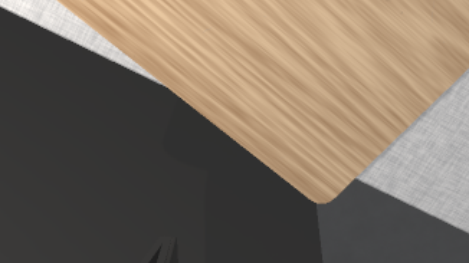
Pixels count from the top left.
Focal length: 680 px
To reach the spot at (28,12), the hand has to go left.
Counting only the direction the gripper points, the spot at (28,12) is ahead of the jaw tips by 0.350 m.
